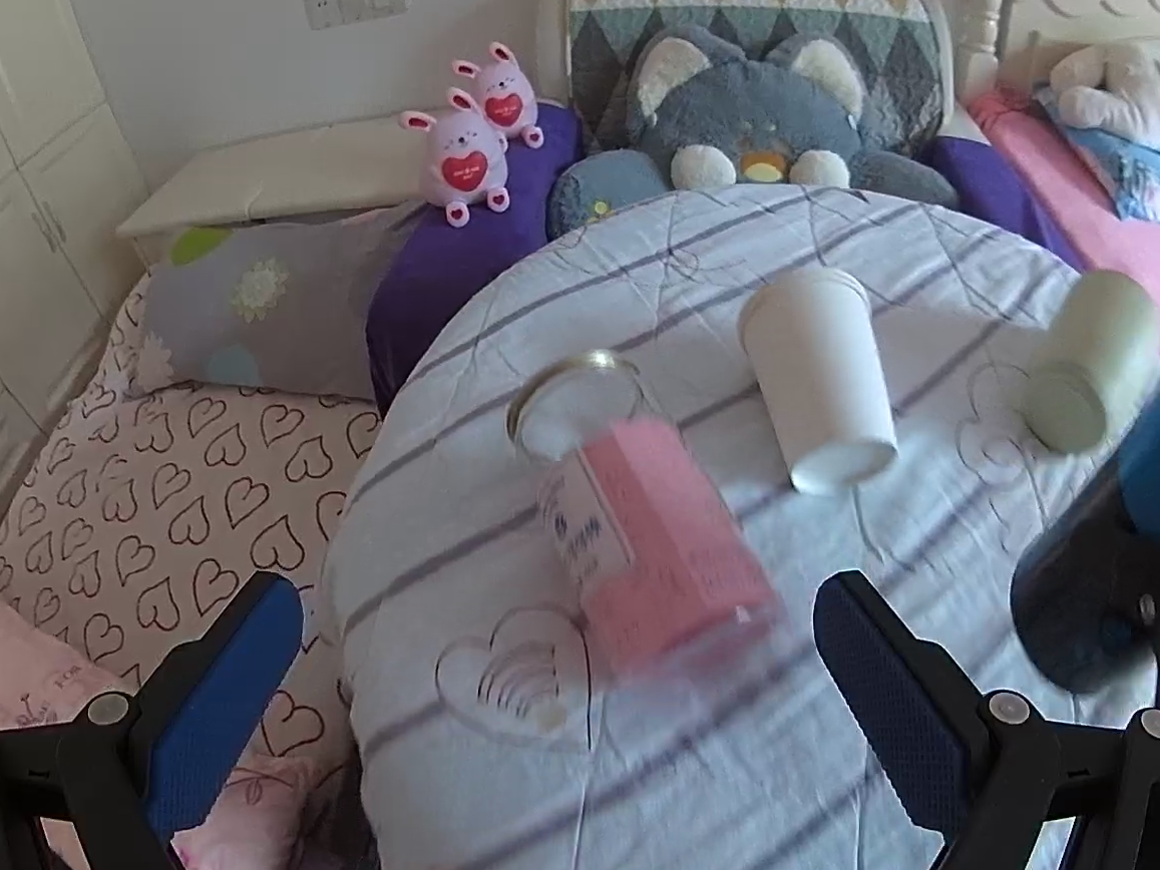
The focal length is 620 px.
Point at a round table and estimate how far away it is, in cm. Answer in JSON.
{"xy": [719, 823], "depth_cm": 18.2}
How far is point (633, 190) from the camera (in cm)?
84.2
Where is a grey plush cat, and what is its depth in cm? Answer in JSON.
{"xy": [759, 131], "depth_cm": 81.3}
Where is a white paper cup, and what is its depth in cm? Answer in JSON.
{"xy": [824, 382], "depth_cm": 25.4}
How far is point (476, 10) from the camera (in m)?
1.090
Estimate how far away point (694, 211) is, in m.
0.438
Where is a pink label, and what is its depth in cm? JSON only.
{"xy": [639, 522], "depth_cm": 20.6}
